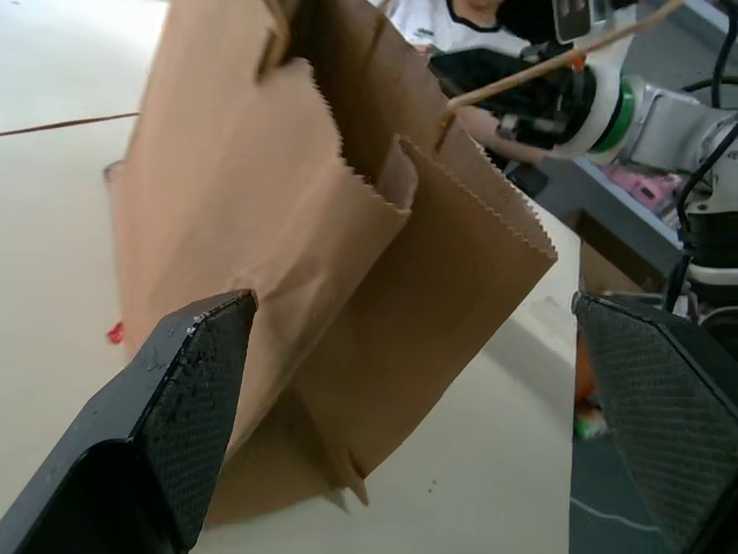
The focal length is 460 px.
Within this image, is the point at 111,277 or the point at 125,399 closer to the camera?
the point at 125,399

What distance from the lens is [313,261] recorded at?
0.310 ft

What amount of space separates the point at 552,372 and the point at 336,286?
32.6cm

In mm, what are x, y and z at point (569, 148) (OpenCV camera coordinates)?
(144, -93, 327)

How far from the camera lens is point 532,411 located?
1.059ft

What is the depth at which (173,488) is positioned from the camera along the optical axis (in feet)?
0.20

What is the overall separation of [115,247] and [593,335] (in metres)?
0.22

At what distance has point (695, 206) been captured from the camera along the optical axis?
1.088ft

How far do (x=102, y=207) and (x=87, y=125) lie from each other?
7.6 cm

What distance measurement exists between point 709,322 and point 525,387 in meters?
0.14

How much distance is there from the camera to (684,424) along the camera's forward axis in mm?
66

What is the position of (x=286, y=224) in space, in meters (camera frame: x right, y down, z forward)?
(-0.019, -0.012, 0.101)

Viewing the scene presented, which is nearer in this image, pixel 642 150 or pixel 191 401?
pixel 191 401

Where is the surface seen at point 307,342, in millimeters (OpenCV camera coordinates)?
(-14, 14, 101)

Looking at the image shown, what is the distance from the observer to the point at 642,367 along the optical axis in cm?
7.6

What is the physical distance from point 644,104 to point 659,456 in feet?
1.07

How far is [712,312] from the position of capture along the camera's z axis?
0.33 m

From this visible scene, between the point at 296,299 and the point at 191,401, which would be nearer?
the point at 191,401

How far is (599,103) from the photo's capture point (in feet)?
1.00

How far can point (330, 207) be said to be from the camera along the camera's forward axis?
8.9cm

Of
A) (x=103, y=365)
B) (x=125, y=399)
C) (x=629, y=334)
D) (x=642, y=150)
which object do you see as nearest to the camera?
(x=125, y=399)

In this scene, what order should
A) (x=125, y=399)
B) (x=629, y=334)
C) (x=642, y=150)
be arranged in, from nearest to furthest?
(x=125, y=399), (x=629, y=334), (x=642, y=150)

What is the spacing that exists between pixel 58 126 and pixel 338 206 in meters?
0.27
